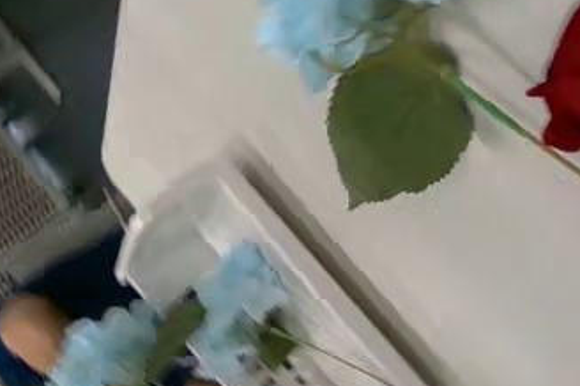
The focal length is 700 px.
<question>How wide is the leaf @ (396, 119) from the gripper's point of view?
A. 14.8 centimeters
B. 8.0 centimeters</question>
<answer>B</answer>
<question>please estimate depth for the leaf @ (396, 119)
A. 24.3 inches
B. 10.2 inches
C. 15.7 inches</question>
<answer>C</answer>
